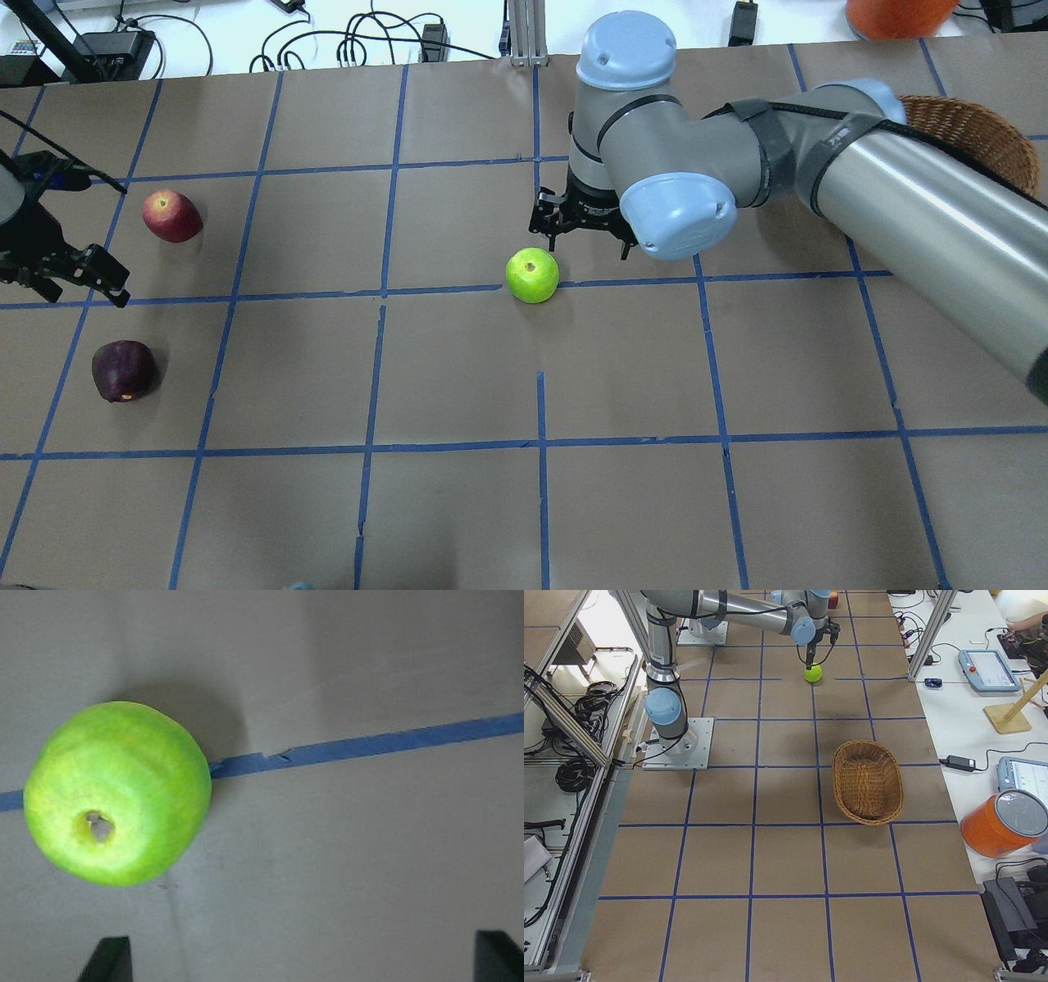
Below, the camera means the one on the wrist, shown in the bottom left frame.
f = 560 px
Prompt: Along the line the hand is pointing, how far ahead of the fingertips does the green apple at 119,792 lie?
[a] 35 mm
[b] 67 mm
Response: b

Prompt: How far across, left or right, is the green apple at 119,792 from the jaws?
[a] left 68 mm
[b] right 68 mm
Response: a

